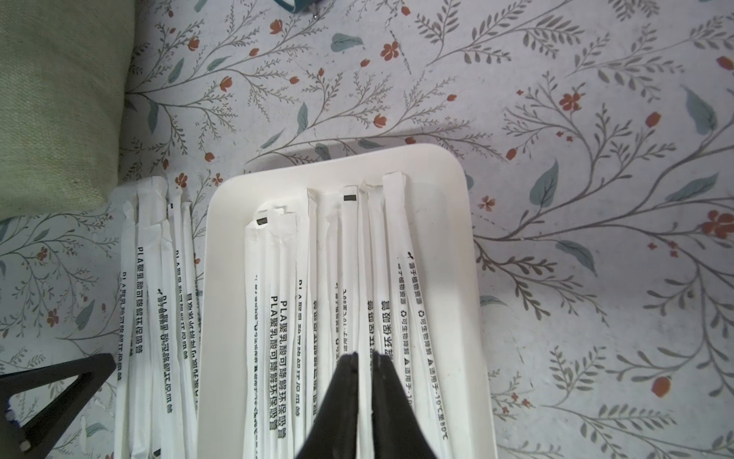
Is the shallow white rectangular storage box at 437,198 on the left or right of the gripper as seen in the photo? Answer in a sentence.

With respect to the fingers, the shallow white rectangular storage box at 437,198 is located on the right.

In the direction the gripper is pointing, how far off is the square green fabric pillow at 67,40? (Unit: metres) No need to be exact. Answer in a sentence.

Projected onto the approach axis, the distance from the fingertips to the square green fabric pillow at 67,40 comes to 0.18 m.

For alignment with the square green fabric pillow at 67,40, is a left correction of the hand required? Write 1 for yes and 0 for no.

1

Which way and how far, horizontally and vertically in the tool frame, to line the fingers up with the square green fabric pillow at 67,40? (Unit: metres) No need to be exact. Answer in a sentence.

The in-plane displacement from the gripper axis to the square green fabric pillow at 67,40 amounts to 0.24 m left and 0.12 m up.

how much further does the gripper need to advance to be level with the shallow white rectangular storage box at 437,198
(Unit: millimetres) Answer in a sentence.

Depth-wise, along the approach, the shallow white rectangular storage box at 437,198 lies in front of the fingers by 119 mm.

